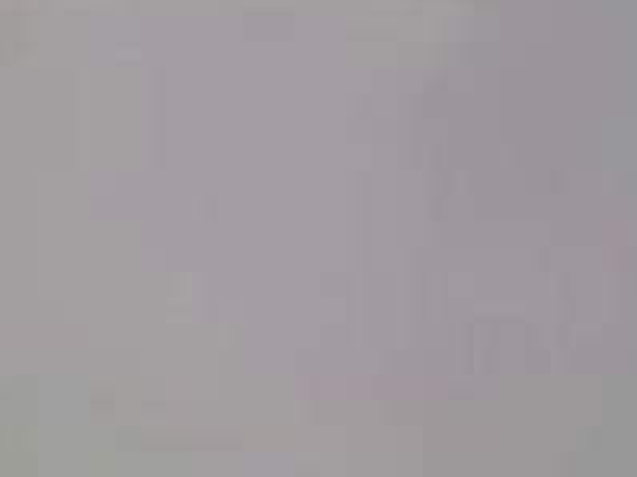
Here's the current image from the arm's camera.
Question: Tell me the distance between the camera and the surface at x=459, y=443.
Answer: 29.5 cm

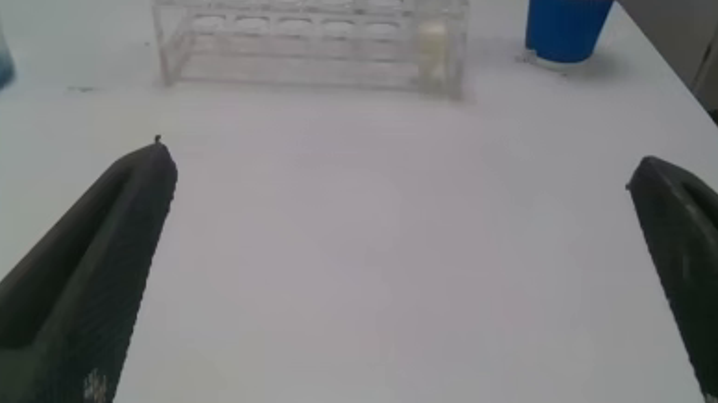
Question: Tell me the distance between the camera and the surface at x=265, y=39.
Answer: 46.3 cm

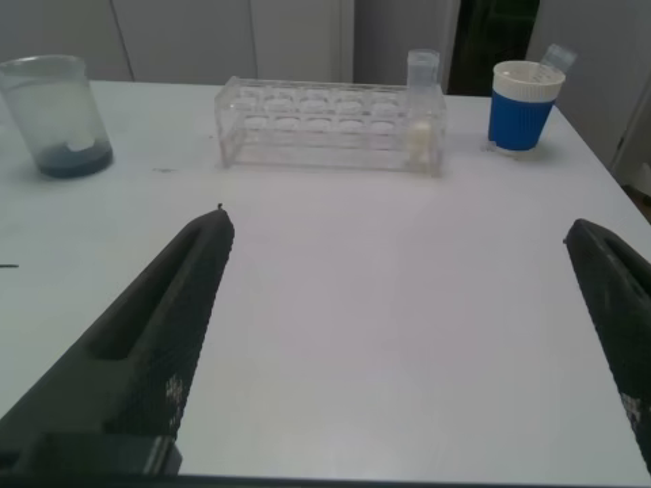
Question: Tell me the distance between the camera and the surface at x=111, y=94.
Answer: 66.6 cm

